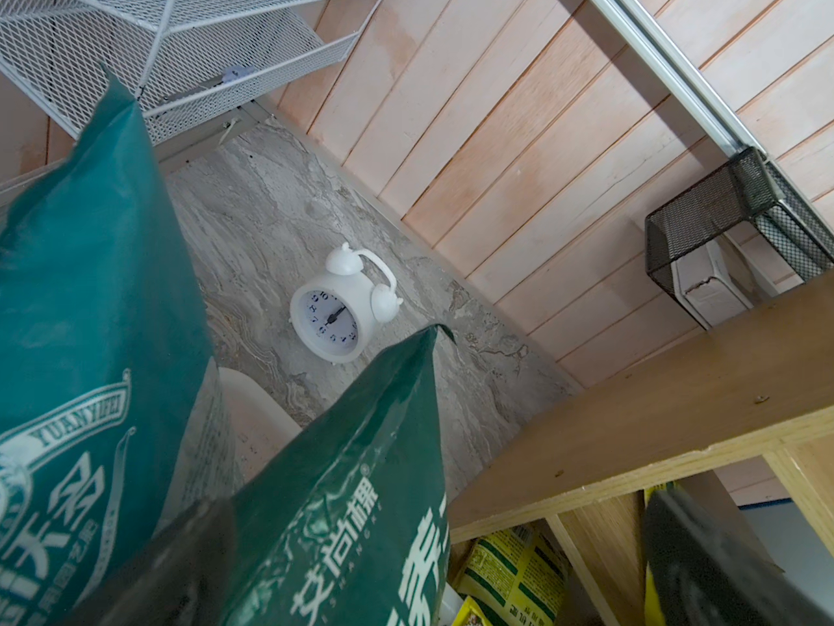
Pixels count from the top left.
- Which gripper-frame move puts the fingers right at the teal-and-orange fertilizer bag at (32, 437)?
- 9.1 centimeters to the left; 1.1 centimeters up; 0.7 centimeters forward
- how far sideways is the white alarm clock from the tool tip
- 9.7 centimeters to the left
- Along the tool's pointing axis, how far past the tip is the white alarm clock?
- 29.4 centimeters
